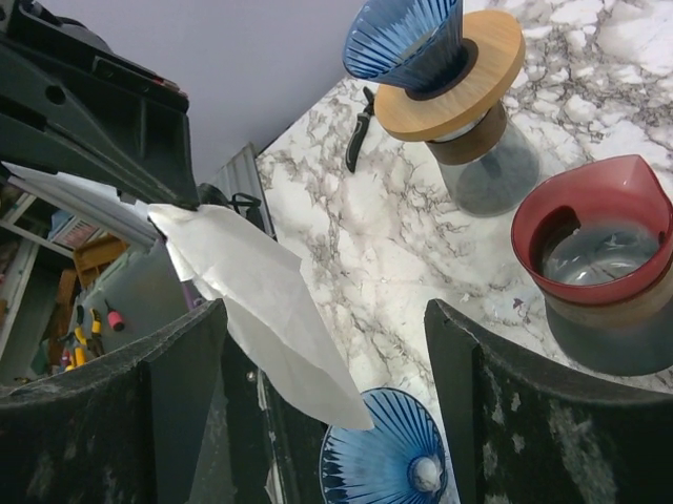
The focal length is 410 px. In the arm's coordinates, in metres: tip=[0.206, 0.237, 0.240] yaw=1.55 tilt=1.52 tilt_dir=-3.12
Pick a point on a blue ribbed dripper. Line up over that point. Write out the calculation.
Blue ribbed dripper: pixel (403, 42)
Going straight down, the gripper lands at: (510, 433)
Gap right in the picture ≈ 0.031 m, ignoring height (the point only appears left of the landing spot because of the viewpoint)
Gap up in the picture ≈ 0.247 m
Picture right, in the arm's axes = (cos(yaw), sin(yaw)) = (cos(1.55), sin(1.55)) = (0.021, 1.000)
Picture up, in the arm's axes = (-sin(yaw), cos(yaw)) = (-1.000, 0.021)
Move = gap right · picture right + gap up · picture up = 0.031 · (0.021, 1.000) + 0.247 · (-1.000, 0.021) = (-0.246, 0.036) m
Target = tip + move = (0.206, 0.237) + (-0.246, 0.036) = (-0.040, 0.273) m
Distance to move = √((-0.246)² + 0.036²) = 0.249 m
Lined up to begin with (within 0.02 m)? 0.249 ≥ 0.02, so no
